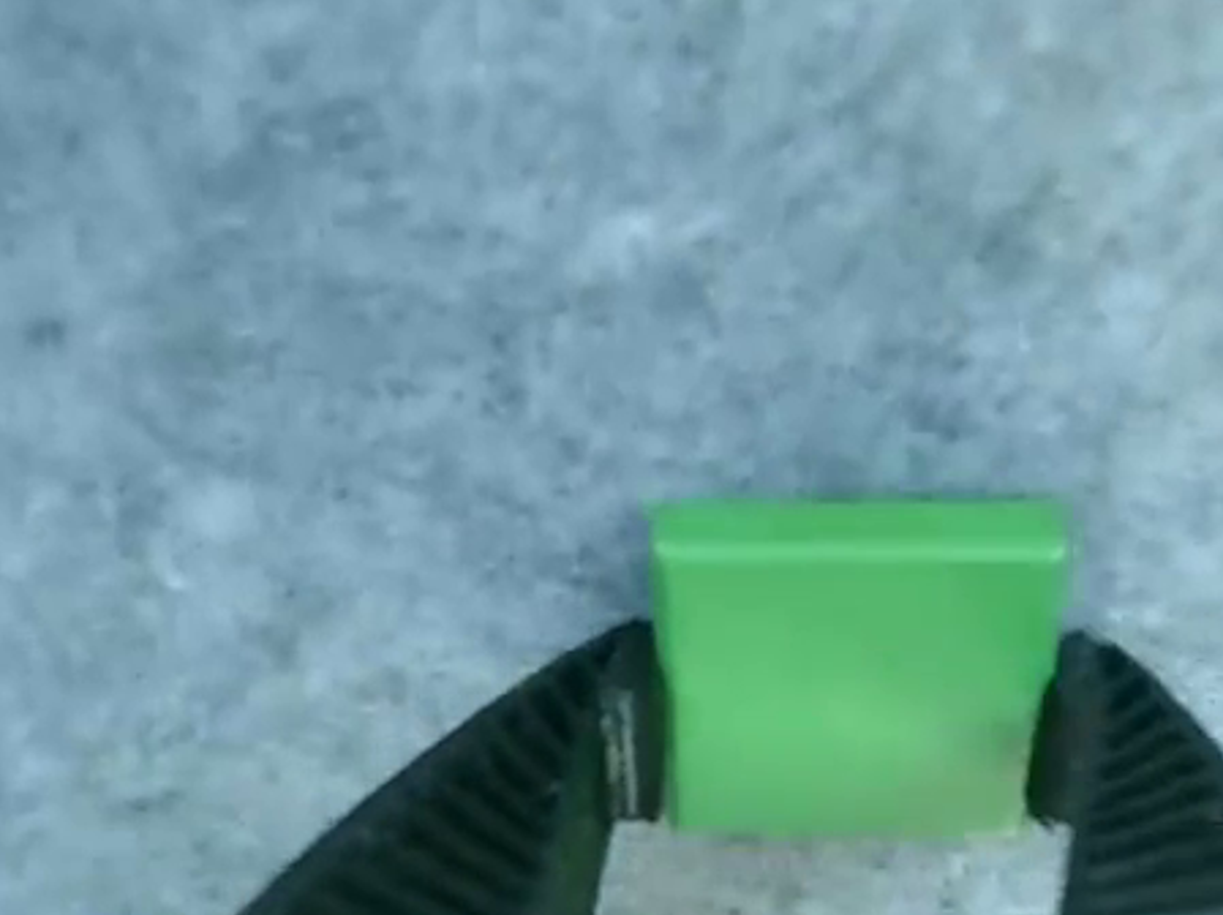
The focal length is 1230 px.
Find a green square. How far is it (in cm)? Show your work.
Pixel: (853, 622)
Edge pixels: (663, 668), (1052, 668)
Apparent span = 1052 − 663 = 389 px
Physical span ≈ 3.4 cm
Distance = focal length × physical span / apparent span = 1230 × 3.4 / 389 = 10.8 cm
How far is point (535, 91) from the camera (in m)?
0.093
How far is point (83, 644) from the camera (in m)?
0.121
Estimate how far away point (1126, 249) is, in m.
0.096
